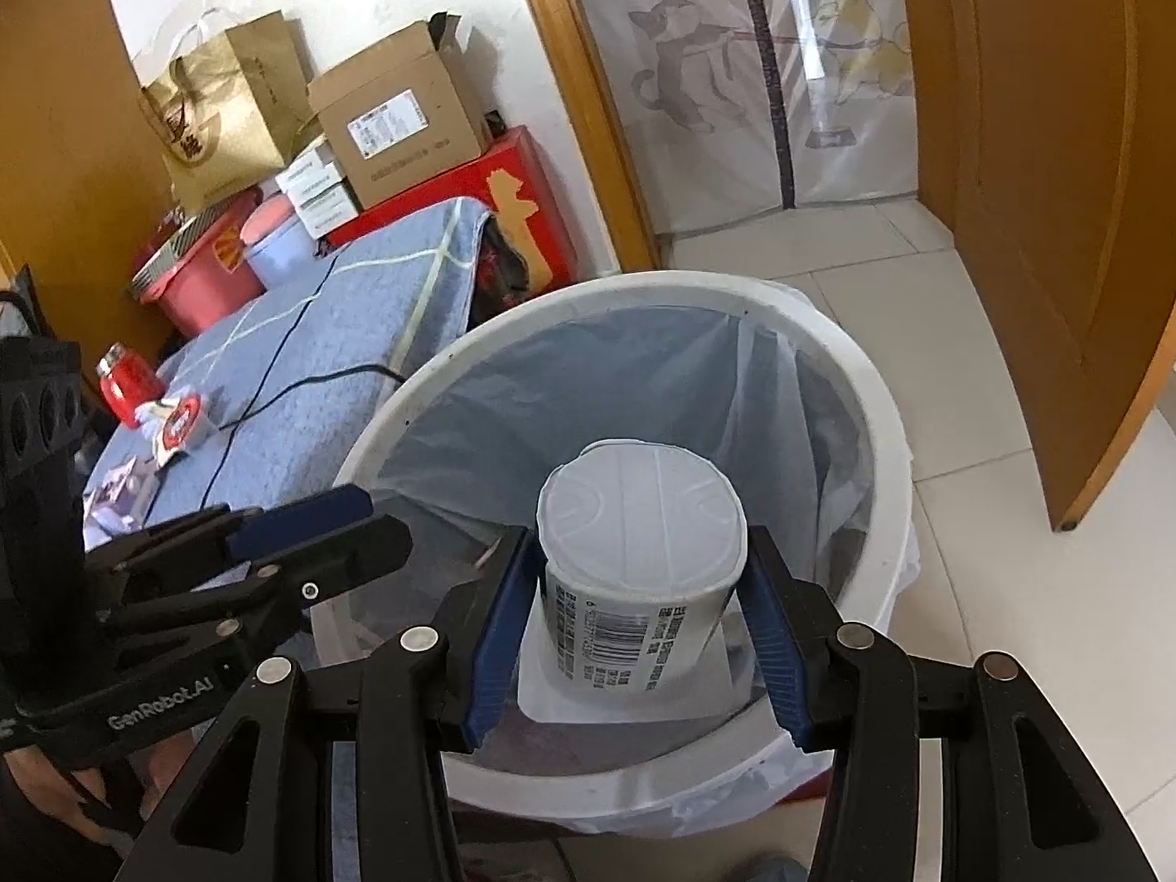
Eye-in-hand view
1. Suppose a robot drags the red lid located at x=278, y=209 a little to the left. Relative to the image, is that toward the centre or away from the centre?
(1) away from the centre
(2) toward the centre
(1) away from the centre
2. If the photo were rotated 180 degrees, which side would the red lid end up on, left or right?
(1) right
(2) left
(1) right
